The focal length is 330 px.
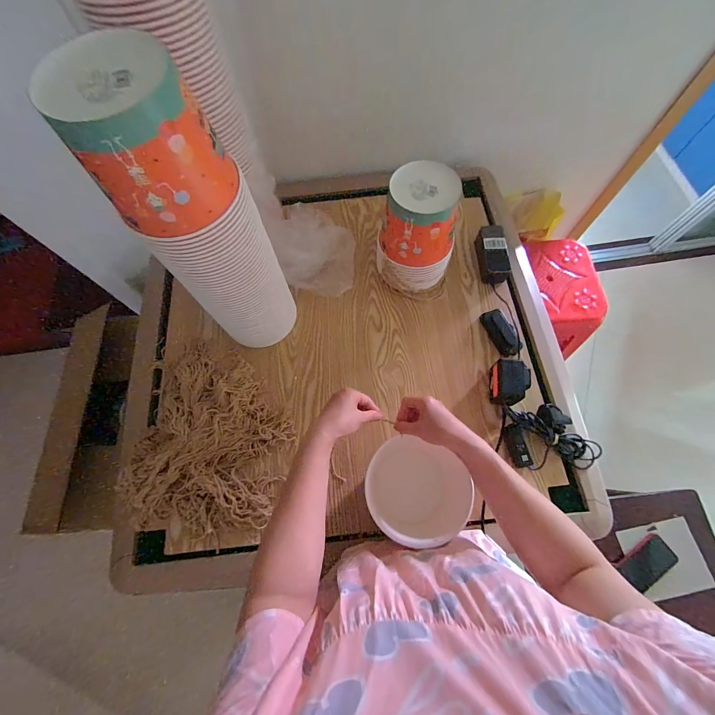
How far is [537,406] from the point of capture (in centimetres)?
64.3

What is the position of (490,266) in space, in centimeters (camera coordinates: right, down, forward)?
(30.7, -21.1, 75.7)

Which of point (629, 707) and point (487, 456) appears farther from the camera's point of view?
point (487, 456)

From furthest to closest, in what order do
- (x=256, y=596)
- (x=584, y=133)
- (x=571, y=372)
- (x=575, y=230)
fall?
(x=571, y=372), (x=575, y=230), (x=584, y=133), (x=256, y=596)

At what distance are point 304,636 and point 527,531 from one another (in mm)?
281

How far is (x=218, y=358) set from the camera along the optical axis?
70.4cm

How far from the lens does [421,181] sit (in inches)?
23.59

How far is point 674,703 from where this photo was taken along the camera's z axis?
7.86 inches

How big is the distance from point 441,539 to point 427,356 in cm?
35.3

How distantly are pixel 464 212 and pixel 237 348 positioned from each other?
0.657 metres

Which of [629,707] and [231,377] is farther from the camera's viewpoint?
[231,377]

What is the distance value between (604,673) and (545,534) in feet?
0.588

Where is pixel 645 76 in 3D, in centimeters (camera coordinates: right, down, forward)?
(81.6, -79.5, 93.0)

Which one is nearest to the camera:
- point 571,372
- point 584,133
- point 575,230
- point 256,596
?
point 256,596

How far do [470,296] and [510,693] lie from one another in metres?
0.665

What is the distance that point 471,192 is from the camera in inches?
35.02

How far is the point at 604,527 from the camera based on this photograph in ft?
1.957

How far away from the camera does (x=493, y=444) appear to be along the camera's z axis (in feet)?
2.091

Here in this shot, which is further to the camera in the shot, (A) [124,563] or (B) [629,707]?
(A) [124,563]

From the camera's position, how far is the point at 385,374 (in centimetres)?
69.7

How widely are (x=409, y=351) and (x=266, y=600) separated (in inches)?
19.64

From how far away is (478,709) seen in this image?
213 mm

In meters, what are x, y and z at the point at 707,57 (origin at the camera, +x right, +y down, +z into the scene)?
(0.880, -0.755, 0.825)
